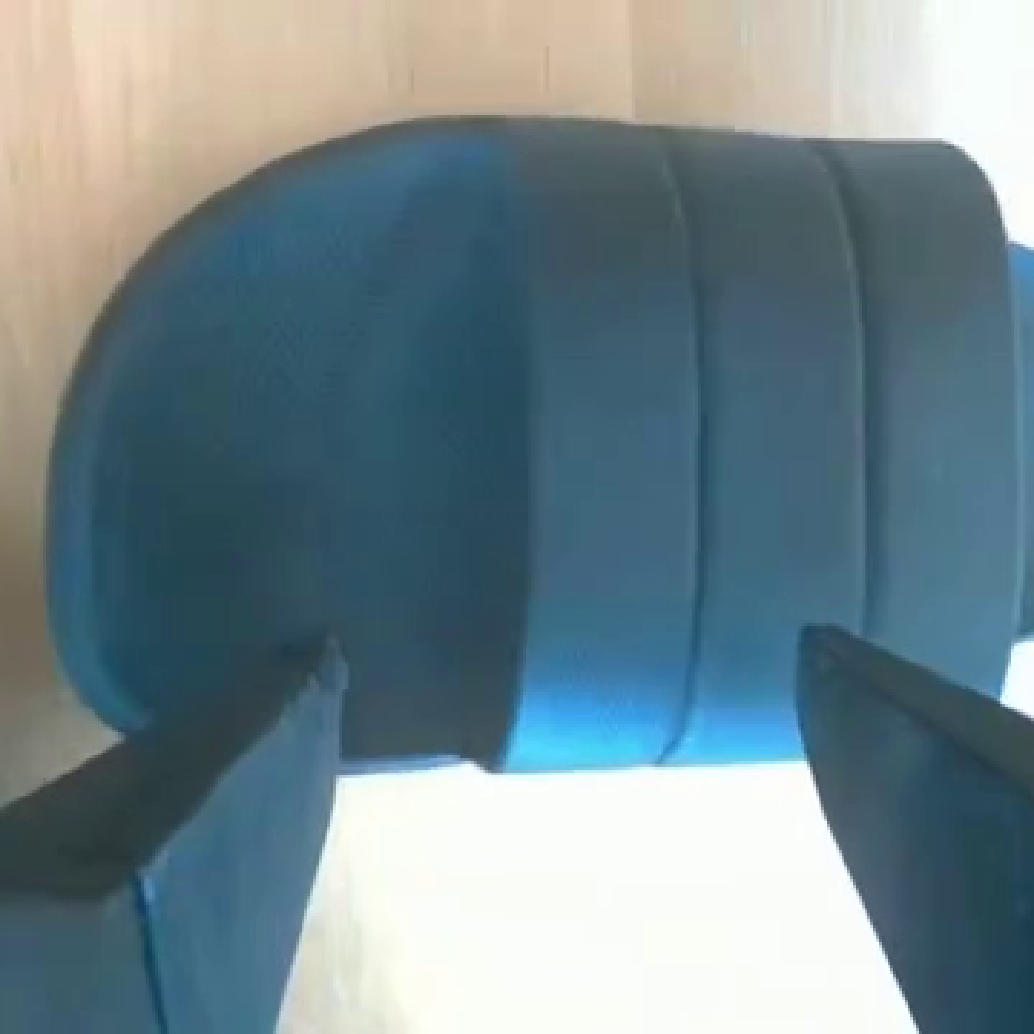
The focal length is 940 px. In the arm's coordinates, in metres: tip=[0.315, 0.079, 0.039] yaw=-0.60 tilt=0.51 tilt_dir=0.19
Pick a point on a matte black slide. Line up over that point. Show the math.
Matte black slide: at (564, 432)
Spot straight below the gripper: (573, 666)
Offset right in the picture: about -0.002 m
Offset up in the picture: about 0.028 m
Picture right, in the arm's axes = (cos(yaw), sin(yaw)) = (cos(-0.60), sin(-0.60)) = (0.825, -0.565)
Picture up, in the arm's axes = (-sin(yaw), cos(yaw)) = (0.565, 0.825)
Move = offset right * picture right + offset up * picture up = -0.002 * (0.825, -0.565) + 0.028 * (0.565, 0.825) = (0.014, 0.024) m
Target = tip + move = (0.315, 0.079) + (0.014, 0.024) = (0.329, 0.103) m
Distance to move = sqrt(0.014^2 + 0.024^2) = 0.028 m
Already lined up (within 0.02 m)? 0.028 >= 0.02, so no
